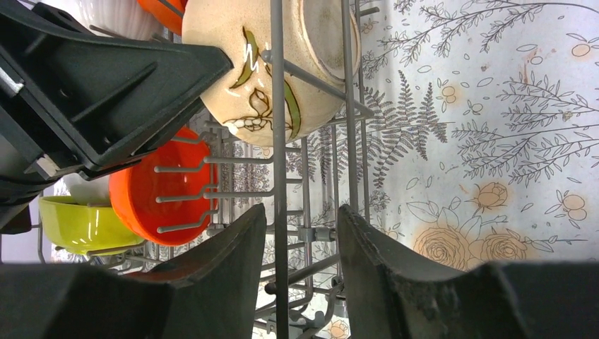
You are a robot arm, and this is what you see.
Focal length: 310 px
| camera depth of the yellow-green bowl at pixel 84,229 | 29.3 centimetres |
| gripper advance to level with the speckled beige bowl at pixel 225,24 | 8.1 centimetres |
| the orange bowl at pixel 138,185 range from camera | 25.0 centimetres |
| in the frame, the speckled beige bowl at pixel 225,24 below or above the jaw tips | above |
